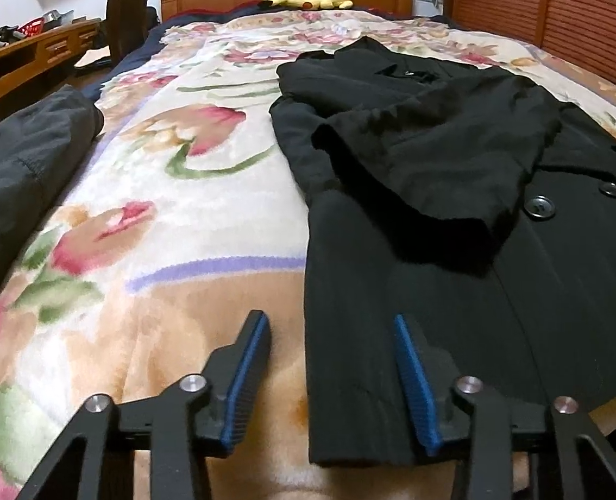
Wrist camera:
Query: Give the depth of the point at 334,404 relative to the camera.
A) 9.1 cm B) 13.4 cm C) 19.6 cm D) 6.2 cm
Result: A
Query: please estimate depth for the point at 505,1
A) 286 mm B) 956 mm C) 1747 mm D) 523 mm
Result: B
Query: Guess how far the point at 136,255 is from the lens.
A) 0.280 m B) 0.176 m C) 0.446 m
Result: B
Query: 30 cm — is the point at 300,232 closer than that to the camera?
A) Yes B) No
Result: A
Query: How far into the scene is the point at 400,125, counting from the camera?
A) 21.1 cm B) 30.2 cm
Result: A
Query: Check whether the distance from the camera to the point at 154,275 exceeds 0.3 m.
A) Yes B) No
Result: B
